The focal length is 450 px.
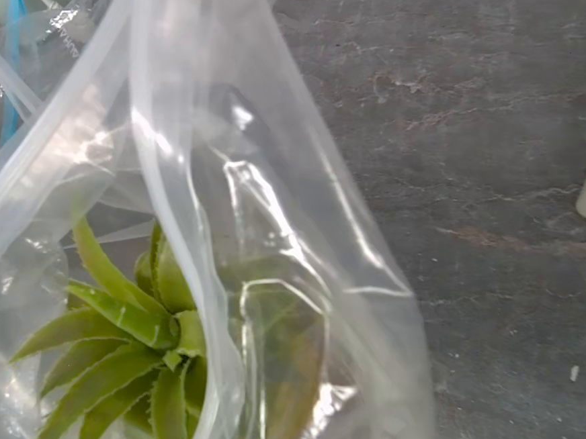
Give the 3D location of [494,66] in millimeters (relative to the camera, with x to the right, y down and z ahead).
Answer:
(149, -109, 395)

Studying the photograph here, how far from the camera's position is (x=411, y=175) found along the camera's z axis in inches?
14.57

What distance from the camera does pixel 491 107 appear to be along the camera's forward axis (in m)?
0.382

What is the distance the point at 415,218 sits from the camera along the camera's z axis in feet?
1.172

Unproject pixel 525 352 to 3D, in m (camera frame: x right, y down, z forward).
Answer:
(0.141, 0.079, 0.317)

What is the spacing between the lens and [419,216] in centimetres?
35.8

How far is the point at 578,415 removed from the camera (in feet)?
0.987

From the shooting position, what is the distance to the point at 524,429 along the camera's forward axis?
300 millimetres

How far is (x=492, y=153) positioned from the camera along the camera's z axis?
368 millimetres

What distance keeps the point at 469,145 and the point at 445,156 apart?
0.018 metres

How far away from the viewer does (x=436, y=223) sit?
1.160 ft

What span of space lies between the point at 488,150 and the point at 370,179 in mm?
83

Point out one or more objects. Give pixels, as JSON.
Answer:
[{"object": "crown", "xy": [147, 347]}]

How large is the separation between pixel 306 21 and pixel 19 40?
26.8 cm
